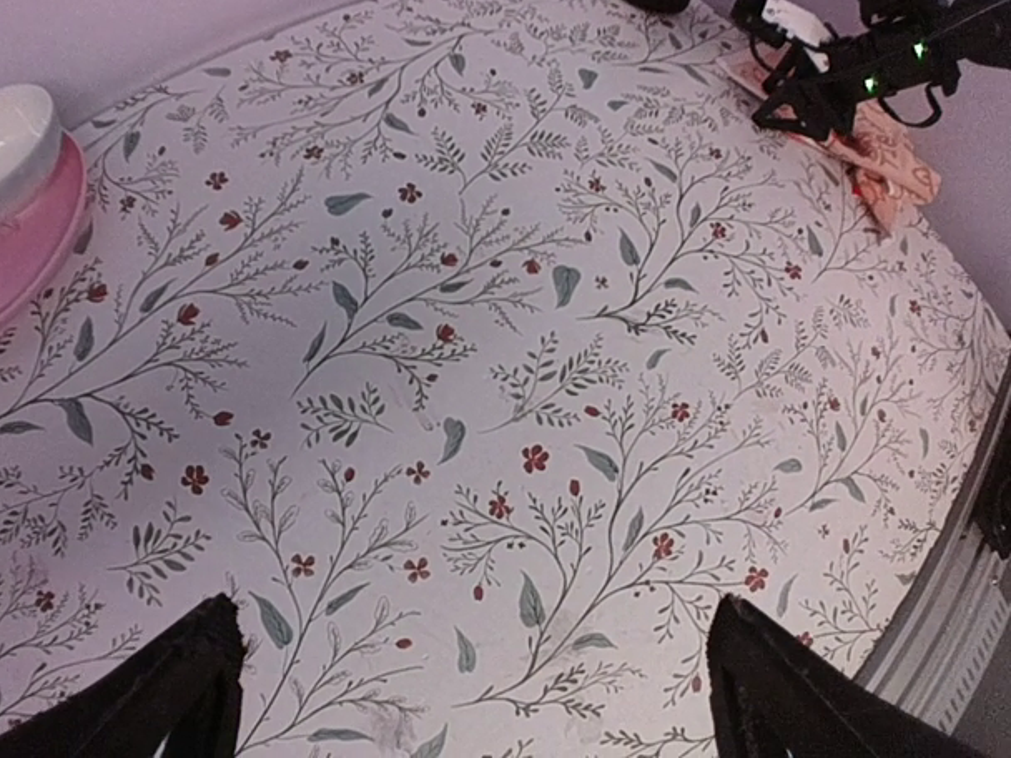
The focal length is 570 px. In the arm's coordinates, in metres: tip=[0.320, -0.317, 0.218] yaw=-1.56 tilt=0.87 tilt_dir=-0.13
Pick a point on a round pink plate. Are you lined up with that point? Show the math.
Round pink plate: pixel (0, 263)
Going straight down, the gripper lands at: (412, 603)
Gap right in the image ≈ -0.318 m
Gap up in the image ≈ 0.197 m
Image right, in the arm's axes = (cos(yaw), sin(yaw)) = (cos(-1.56), sin(-1.56)) = (0.011, -1.000)
Image up, in the arm's axes = (-sin(yaw), cos(yaw)) = (1.000, 0.011)
Move = gap right × image right + gap up × image up = -0.318 × (0.011, -1.000) + 0.197 × (1.000, 0.011) = (0.194, 0.320) m
Goal = tip + move = (0.320, -0.317) + (0.194, 0.320) = (0.514, 0.003) m
Distance to move = √(0.194² + 0.320²) = 0.374 m
Lined up (within 0.02 m)? 0.374 ≥ 0.02, so no
